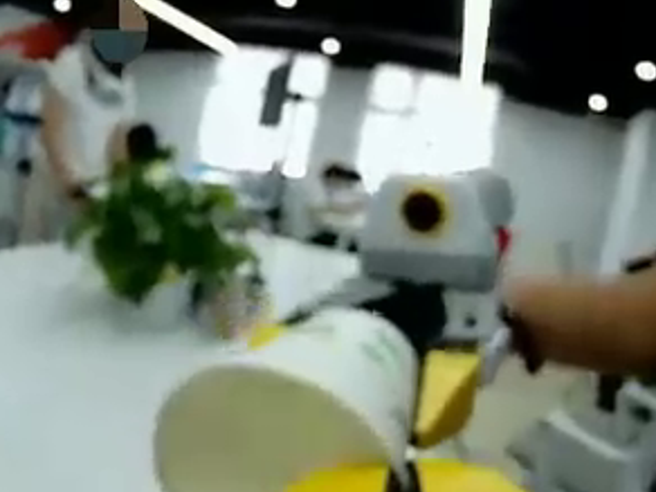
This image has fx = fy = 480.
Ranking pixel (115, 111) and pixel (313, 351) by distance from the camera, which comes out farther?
pixel (115, 111)
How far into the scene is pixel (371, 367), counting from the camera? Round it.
around 0.12 metres
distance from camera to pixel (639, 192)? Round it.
around 4.21 metres
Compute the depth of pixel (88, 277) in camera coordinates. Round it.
around 1.09 metres
